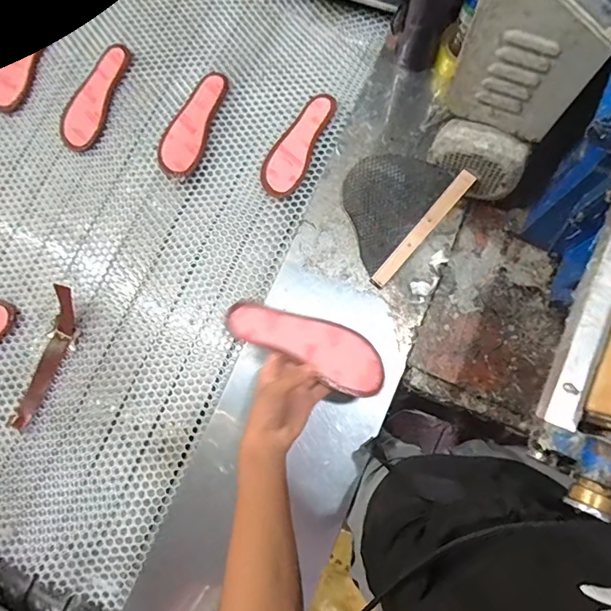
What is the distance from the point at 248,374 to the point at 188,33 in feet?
2.261

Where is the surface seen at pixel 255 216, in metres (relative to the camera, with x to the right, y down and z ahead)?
(-0.089, -0.159, 0.788)

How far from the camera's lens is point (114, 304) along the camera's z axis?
30.71 inches

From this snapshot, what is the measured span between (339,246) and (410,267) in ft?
0.404

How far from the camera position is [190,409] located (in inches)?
28.97

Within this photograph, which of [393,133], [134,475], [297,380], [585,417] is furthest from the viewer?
[393,133]

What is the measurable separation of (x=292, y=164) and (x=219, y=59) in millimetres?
279

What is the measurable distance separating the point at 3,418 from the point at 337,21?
3.166 ft

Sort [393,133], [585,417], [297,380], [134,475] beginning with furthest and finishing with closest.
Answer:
1. [393,133]
2. [134,475]
3. [297,380]
4. [585,417]

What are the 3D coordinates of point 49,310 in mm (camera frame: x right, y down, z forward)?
(-447, 10, 770)

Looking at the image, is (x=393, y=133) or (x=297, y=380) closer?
(x=297, y=380)

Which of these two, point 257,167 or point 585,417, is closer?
point 585,417

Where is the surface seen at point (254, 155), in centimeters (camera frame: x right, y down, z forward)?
(-9.6, -28.1, 82.8)

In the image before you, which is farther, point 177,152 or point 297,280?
point 177,152

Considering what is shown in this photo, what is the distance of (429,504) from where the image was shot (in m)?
0.460

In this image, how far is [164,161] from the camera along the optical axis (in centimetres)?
80.8

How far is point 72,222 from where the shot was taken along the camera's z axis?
2.652 ft

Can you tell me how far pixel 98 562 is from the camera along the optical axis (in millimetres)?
683

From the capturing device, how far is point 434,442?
1.368 meters

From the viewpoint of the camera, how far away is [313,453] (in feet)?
2.236

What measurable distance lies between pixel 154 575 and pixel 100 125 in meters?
0.793

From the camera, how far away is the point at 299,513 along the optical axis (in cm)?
66.9

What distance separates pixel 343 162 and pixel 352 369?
38.5cm
